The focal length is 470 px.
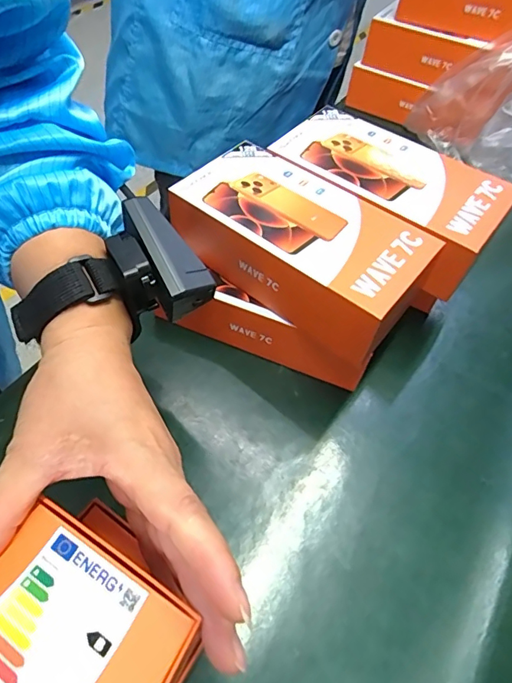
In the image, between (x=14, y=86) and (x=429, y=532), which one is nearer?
(x=14, y=86)

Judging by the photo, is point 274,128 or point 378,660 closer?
point 378,660

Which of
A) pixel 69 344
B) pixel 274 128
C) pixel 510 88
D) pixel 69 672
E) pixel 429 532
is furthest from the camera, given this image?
pixel 274 128

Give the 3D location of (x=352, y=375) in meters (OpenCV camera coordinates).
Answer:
(0.067, 0.023, 0.340)

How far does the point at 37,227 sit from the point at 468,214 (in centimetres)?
29.0

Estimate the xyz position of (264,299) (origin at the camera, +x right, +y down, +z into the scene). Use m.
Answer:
(0.005, -0.032, 0.346)

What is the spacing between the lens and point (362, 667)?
288 millimetres

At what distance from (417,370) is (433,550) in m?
0.139

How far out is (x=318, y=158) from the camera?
0.372 metres

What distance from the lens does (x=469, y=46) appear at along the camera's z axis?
0.519m

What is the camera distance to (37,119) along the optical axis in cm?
23.4

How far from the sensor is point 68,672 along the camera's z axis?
0.176 m

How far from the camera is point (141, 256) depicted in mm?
242

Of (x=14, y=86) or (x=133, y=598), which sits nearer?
(x=133, y=598)

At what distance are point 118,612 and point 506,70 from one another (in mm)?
588

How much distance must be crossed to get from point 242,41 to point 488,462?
540mm

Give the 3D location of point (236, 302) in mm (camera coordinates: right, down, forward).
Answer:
(-15, -31, 352)

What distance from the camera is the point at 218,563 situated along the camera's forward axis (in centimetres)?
17.4

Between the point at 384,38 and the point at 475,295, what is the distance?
342 mm

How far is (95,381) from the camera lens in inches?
8.52

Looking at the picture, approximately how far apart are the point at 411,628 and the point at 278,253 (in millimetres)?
240

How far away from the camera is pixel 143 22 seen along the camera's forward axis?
1.845 ft

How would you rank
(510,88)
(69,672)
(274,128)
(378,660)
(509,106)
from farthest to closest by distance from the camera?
(274,128), (510,88), (509,106), (378,660), (69,672)
